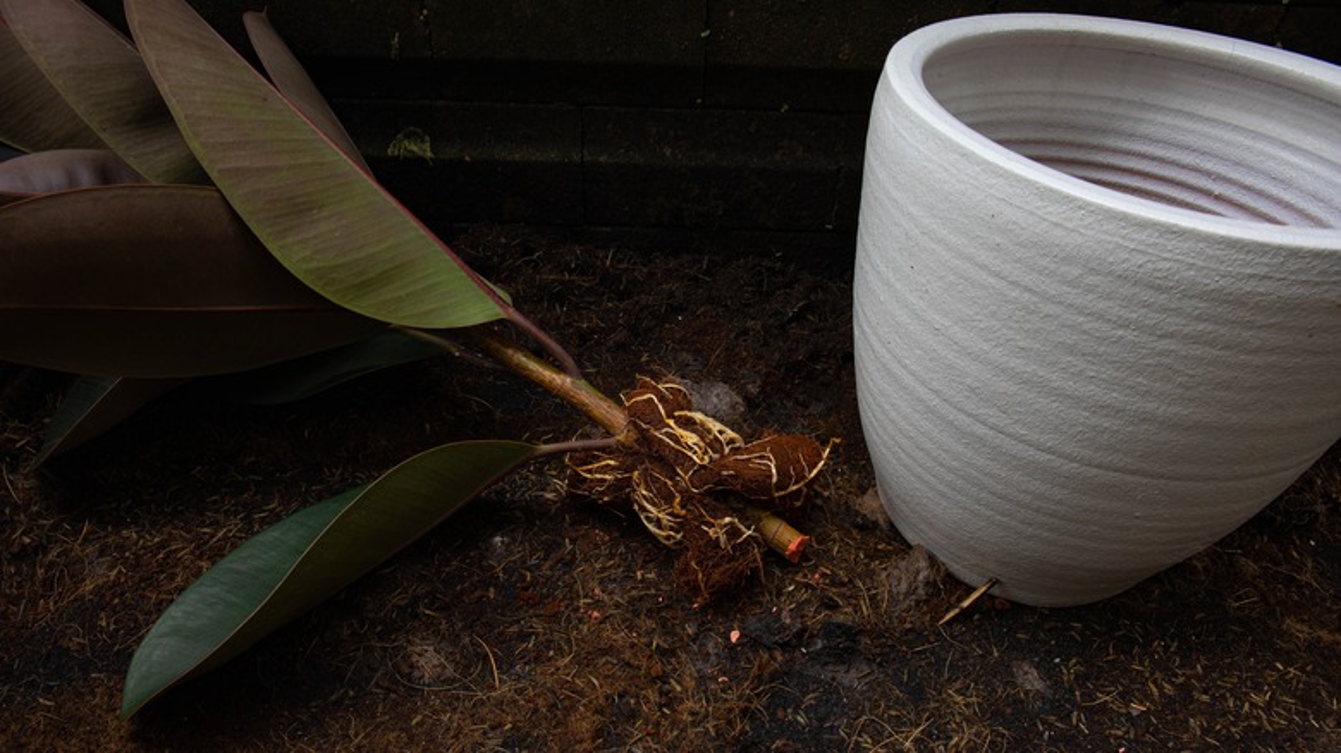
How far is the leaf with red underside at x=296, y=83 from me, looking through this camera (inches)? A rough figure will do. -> Its depth is about 22 in.
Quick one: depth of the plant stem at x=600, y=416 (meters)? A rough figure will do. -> It's roughly 0.51 m from the lens.
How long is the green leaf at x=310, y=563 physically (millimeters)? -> About 192 mm, I think.
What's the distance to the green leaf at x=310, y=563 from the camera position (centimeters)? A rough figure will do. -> About 43 cm.
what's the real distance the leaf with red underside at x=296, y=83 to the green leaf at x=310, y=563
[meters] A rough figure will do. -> About 0.25 m apart.
